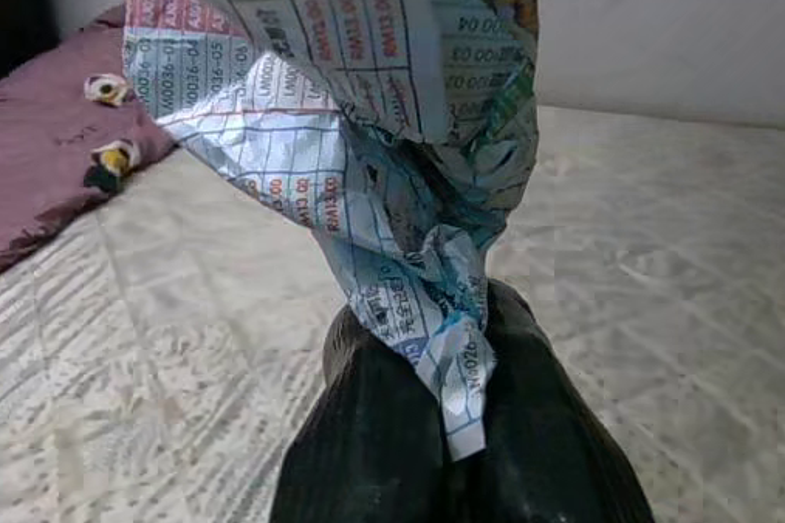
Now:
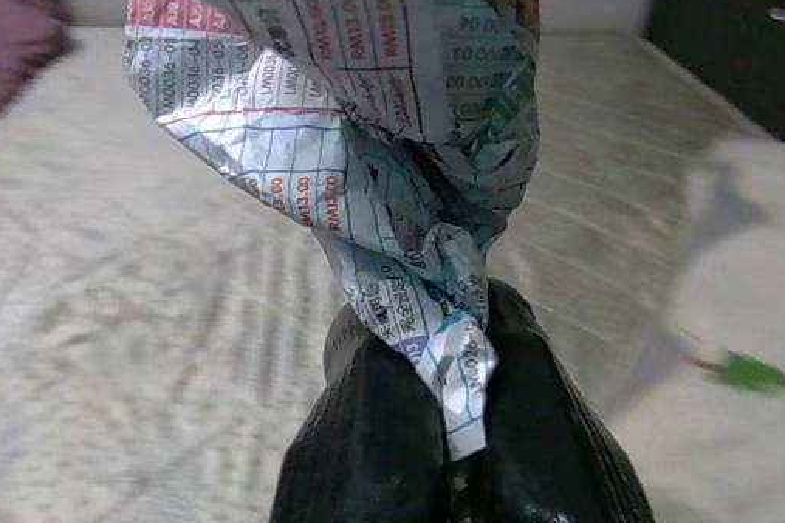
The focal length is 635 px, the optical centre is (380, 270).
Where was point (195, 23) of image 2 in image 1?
moved
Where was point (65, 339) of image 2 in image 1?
[85, 413]
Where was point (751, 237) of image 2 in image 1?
out of view
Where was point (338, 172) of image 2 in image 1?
moved
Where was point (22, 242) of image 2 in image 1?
[108, 294]
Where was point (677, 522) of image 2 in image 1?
out of view
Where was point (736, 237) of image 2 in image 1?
out of view
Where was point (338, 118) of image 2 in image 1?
moved
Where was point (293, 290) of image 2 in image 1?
hidden
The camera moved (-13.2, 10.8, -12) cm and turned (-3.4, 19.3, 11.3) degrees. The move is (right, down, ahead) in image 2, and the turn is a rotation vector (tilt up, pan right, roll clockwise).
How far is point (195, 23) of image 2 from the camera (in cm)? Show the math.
Same point in image 1: it moved, so can't triangulate
Estimated depth ≈ 7.1 cm
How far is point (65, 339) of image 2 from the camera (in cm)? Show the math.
Same point in image 1: (85, 413)
Lens distortion: small
With the camera's turn undone = (85, 413) rotated by (3.4, -19.3, -11.3) degrees = (-184, 496)
Disparity in x = -184 - 65 = -249 px
Pixels from centre = -184 - 380 = -564 px
Depth = (focal length × move right - pixels from centre × move ahead) / disparity = (635 × (-13.2) - (-564) × (-12)) / (-249) = (-8382 - 6768) / (-249) = -15150 / (-249) = 60.8 cm
